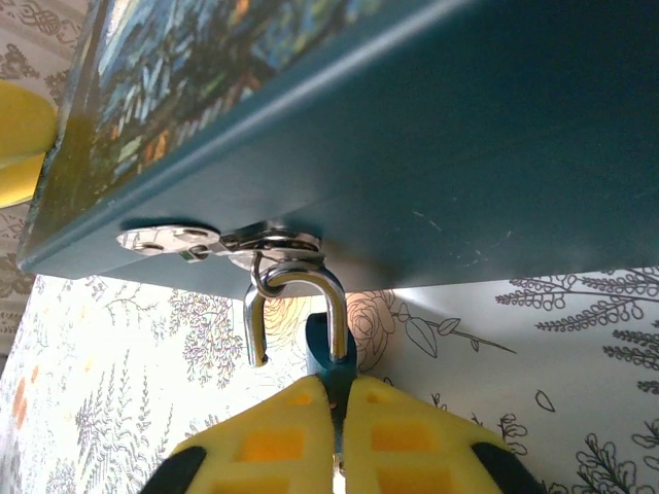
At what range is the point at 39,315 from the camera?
17.41 inches

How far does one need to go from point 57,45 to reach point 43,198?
598 mm

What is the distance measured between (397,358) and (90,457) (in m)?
0.229

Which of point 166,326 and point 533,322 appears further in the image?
point 166,326

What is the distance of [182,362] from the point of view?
0.605ft

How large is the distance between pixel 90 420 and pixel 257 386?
7.02 inches

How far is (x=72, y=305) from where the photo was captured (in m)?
0.351

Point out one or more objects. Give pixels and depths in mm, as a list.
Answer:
- hasp (270, 245): 72 mm
- teal padlock (331, 355): 93 mm

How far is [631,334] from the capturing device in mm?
71

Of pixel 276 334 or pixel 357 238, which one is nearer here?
pixel 357 238

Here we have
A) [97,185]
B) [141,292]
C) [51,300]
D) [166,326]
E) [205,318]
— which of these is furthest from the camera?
[51,300]

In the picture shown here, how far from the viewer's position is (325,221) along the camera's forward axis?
6.4 cm

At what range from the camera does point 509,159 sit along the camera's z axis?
43 mm

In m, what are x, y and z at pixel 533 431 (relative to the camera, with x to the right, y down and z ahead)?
(0.040, 0.036, 0.078)

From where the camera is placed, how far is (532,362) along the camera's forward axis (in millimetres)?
81

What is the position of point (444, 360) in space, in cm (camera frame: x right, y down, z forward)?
(2.6, 2.7, 9.5)

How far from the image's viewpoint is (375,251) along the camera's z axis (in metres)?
0.078

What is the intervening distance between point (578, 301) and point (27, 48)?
697 mm
